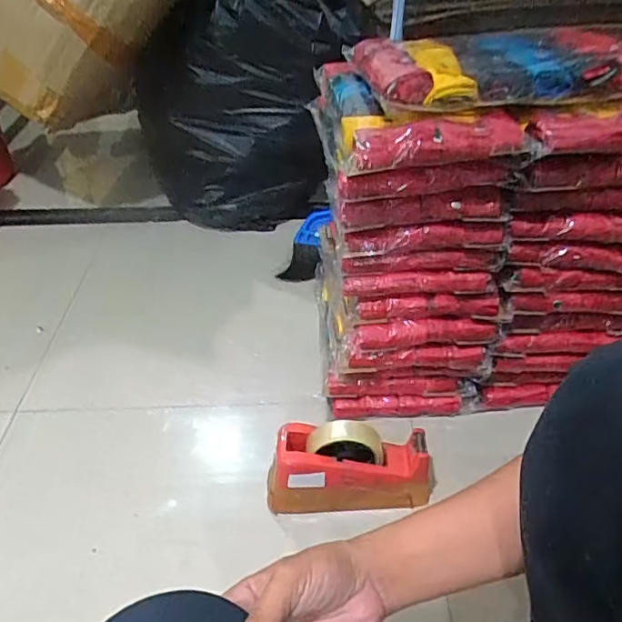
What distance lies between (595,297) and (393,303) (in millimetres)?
261

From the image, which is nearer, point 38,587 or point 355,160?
point 355,160

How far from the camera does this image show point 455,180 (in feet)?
1.991

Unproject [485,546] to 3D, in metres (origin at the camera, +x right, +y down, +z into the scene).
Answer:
(0.135, 0.184, 0.432)

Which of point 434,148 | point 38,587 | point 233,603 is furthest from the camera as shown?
point 38,587

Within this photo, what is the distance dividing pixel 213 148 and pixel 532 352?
697 millimetres

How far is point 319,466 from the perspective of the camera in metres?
0.661

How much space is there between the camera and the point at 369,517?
0.708 metres

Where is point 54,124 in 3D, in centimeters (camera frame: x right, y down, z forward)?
(-47.3, -34.4, 102.5)

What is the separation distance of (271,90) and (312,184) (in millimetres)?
292

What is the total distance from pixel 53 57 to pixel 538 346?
3.358ft

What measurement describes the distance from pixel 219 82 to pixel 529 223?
623 millimetres

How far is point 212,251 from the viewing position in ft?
3.699

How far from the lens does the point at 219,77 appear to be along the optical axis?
0.994 m

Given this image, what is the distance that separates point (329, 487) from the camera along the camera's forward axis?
678 mm

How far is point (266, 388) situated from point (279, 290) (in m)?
0.248

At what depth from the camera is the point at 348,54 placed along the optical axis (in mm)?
731

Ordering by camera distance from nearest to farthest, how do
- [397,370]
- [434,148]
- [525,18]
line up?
[434,148] → [397,370] → [525,18]

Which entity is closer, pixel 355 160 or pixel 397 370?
pixel 355 160

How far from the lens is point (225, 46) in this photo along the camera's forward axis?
3.223 ft

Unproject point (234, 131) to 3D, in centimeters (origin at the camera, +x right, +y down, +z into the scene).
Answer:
(-14.7, -34.4, 106.4)

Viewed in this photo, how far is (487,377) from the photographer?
795 mm
